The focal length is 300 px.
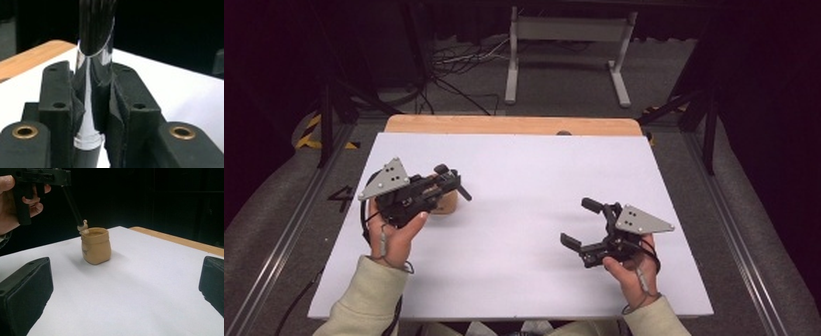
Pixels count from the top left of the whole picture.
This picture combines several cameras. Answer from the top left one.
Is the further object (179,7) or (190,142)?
(179,7)

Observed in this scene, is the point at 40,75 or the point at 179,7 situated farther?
the point at 179,7

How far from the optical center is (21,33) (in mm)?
1538

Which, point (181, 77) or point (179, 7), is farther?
point (179, 7)

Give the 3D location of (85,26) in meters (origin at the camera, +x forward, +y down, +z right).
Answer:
(0.089, -0.017, -0.008)

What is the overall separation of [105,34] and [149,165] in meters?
0.041

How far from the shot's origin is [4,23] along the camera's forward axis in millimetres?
2749

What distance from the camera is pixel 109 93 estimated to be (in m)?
0.098

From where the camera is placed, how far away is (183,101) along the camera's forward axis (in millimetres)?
527

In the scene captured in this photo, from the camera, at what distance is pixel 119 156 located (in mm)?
88

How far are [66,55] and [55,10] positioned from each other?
0.833m

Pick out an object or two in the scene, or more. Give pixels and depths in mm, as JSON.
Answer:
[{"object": "makeup brush", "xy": [92, 65], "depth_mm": 92}]

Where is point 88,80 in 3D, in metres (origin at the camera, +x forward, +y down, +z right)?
(0.094, -0.001, -0.008)

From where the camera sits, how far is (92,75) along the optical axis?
0.306 feet

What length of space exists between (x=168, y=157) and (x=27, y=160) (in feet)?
0.109

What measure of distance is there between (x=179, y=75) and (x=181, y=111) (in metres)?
0.141

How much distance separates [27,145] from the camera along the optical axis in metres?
0.069

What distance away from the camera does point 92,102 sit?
0.096 m
